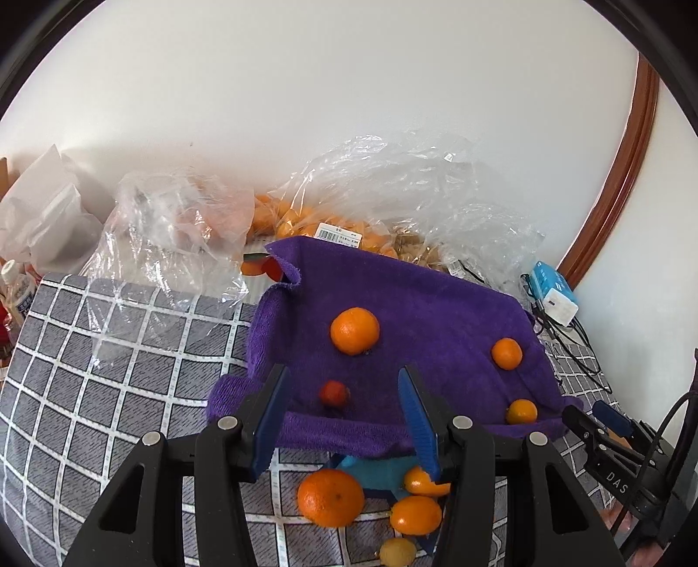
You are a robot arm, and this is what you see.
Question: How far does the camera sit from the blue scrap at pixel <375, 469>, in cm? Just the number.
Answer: 17.0

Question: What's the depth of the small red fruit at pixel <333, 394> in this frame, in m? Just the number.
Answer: 0.182

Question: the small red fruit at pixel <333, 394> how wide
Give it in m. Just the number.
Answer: 0.022

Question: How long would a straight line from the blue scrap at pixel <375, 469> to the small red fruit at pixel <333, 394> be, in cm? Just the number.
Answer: 6.6

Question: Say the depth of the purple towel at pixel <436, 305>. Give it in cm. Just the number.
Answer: 32.5

